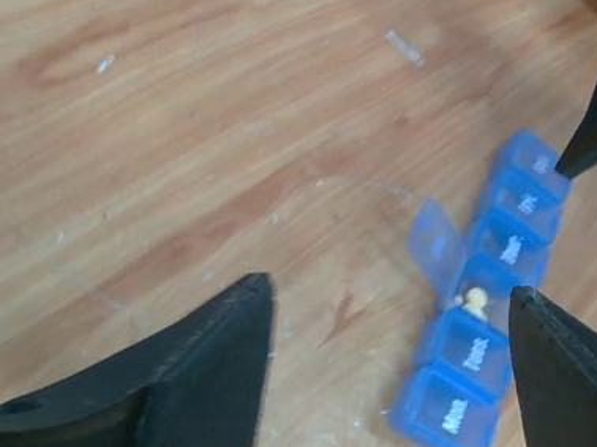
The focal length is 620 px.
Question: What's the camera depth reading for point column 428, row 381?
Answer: It's roughly 246 millimetres from the lens.

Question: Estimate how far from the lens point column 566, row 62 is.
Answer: 382 millimetres or so.

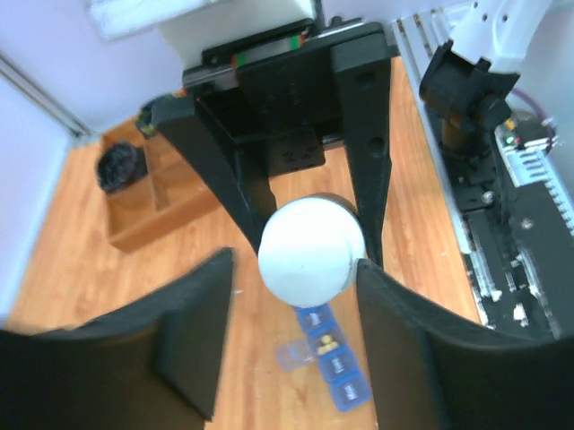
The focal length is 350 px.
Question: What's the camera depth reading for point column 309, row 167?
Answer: It's roughly 223 millimetres from the lens.

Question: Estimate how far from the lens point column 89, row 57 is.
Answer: 678 millimetres or so.

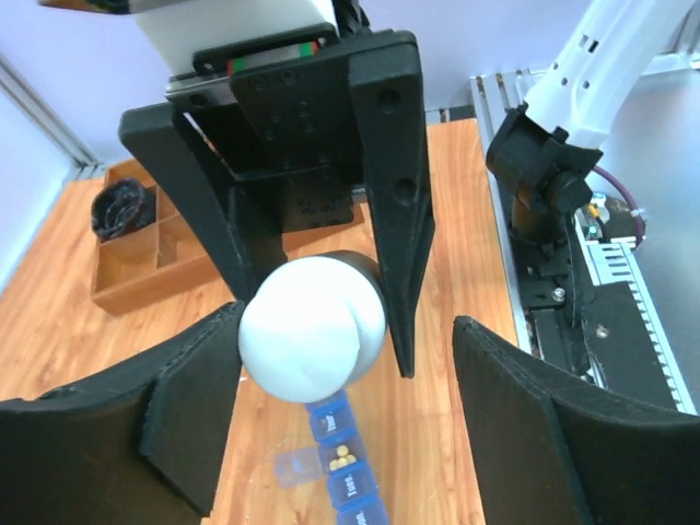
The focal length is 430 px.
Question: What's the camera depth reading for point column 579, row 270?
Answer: It's roughly 436 millimetres from the lens.

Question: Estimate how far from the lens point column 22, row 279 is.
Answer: 634 millimetres or so.

